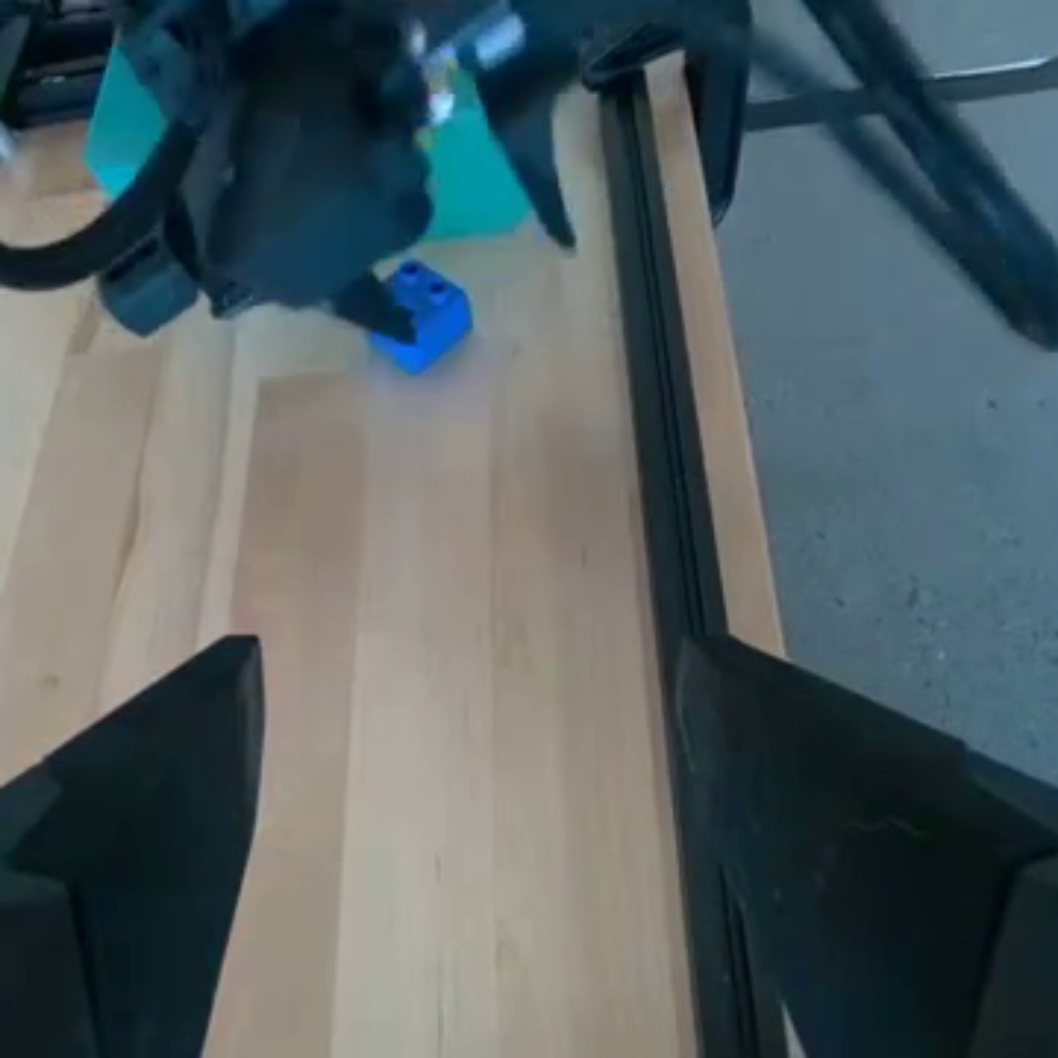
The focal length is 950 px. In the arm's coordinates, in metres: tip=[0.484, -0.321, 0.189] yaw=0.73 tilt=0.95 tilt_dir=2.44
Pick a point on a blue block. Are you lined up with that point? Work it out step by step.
Blue block: at (418, 312)
Going straight down, the gripper lands at: (556, 960)
Gap right in the image: about -0.030 m
Gap up in the image: about 0.226 m
Image right, in the arm's axes = (cos(yaw), sin(yaw)) = (cos(0.73), sin(0.73)) = (0.745, 0.667)
Image up, in the arm's axes = (-sin(yaw), cos(yaw)) = (-0.667, 0.745)
Move = gap right * image right + gap up * image up = -0.030 * (0.745, 0.667) + 0.226 * (-0.667, 0.745) = (-0.173, 0.148) m
Target = tip + move = (0.484, -0.321) + (-0.173, 0.148) = (0.311, -0.173) m
Length of the move = sqrt((-0.173)^2 + 0.148^2) = 0.228 m
Lined up (within 0.02 m)? 0.228 >= 0.02, so no
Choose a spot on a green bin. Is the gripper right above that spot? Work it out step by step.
Green bin: at (465, 163)
Going straight down, the gripper lands at: (556, 960)
Gap right in the image: about -0.007 m
Gap up in the image: about 0.279 m
Image right, in the arm's axes = (cos(yaw), sin(yaw)) = (cos(0.73), sin(0.73)) = (0.745, 0.667)
Image up, in the arm's axes = (-sin(yaw), cos(yaw)) = (-0.667, 0.745)
Move = gap right * image right + gap up * image up = -0.007 * (0.745, 0.667) + 0.279 * (-0.667, 0.745) = (-0.191, 0.203) m
Target = tip + move = (0.484, -0.321) + (-0.191, 0.203) = (0.293, -0.118) m
Length of the move = sqrt((-0.191)^2 + 0.203^2) = 0.279 m
Lined up (within 0.02 m)? 0.279 >= 0.02, so no
